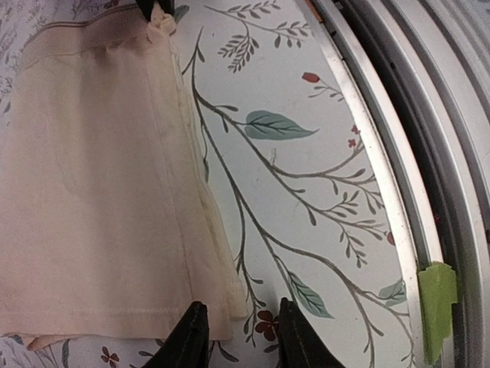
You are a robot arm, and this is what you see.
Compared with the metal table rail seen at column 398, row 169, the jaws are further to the left in the image.
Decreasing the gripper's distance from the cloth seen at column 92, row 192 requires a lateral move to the left.
